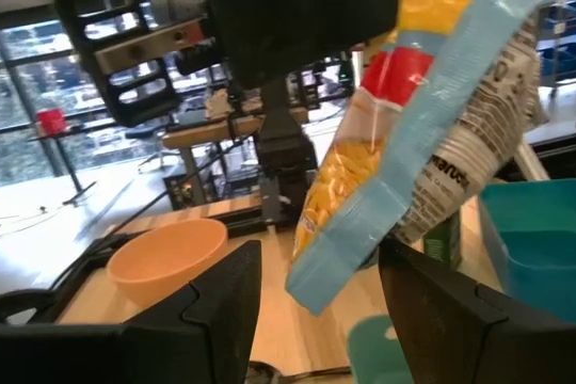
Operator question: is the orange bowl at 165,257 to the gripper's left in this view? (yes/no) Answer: Yes
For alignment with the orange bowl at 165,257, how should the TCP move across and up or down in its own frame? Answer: Left by 19.5 centimetres; down by 19.6 centimetres
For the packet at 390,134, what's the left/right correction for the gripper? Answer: Right by 1.7 centimetres
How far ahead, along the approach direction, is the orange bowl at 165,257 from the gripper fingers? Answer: 33.6 centimetres
